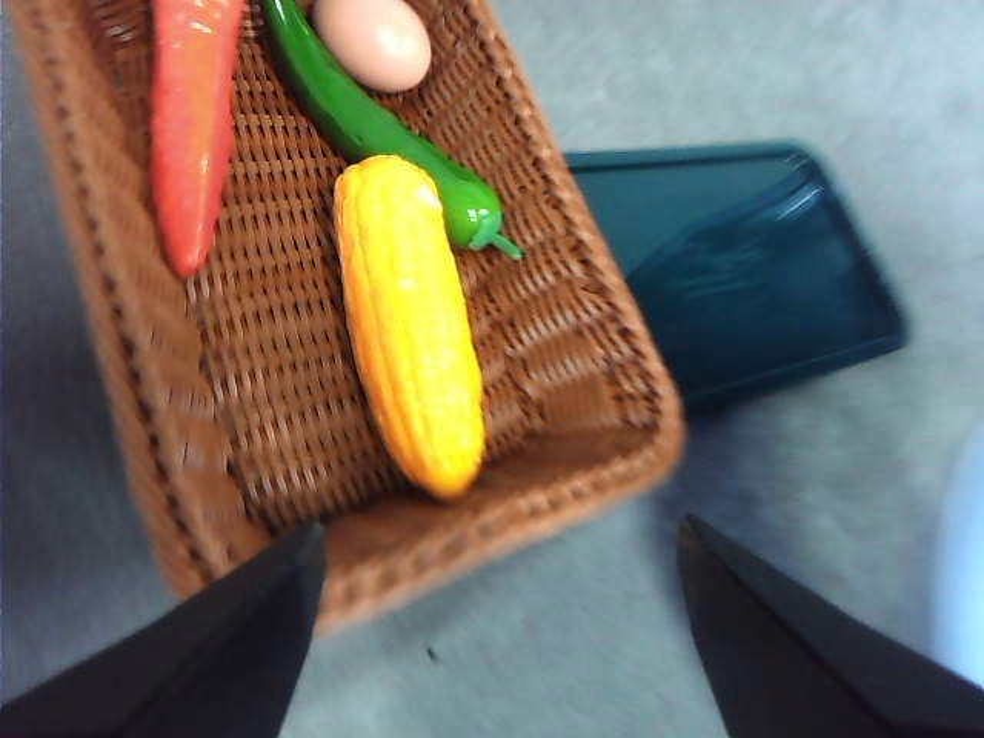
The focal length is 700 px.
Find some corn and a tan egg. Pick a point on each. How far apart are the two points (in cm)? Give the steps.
Corn: pixel (408, 323), depth ≈ 26.0 cm
Tan egg: pixel (372, 37), depth ≈ 32.6 cm
Offset across the image ≈ 13.9 cm
Depth offset = 32.6 − 26.0 = 6.6 cm
Total distance = √(offset across the image² + depth offset²) = √(13.9² + 6.6²) = 15.4 cm
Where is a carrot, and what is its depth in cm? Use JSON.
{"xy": [192, 125], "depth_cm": 27.2}
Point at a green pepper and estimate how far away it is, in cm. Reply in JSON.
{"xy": [386, 129], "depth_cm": 31.8}
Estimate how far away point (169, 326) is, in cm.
24.3
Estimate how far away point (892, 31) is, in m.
0.662
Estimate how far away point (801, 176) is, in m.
0.498
